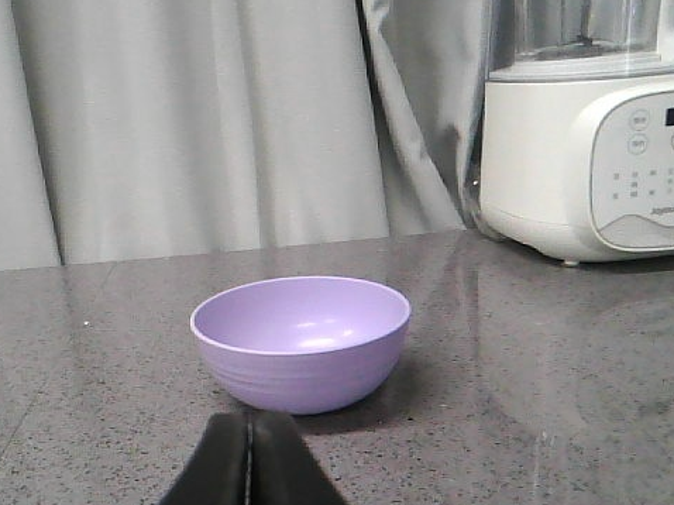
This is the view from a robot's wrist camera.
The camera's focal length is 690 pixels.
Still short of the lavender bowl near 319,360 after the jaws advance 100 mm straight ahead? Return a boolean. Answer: true
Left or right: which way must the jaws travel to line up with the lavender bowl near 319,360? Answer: right
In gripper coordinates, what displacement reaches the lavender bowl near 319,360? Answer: 37 mm right, then 95 mm down, then 225 mm forward
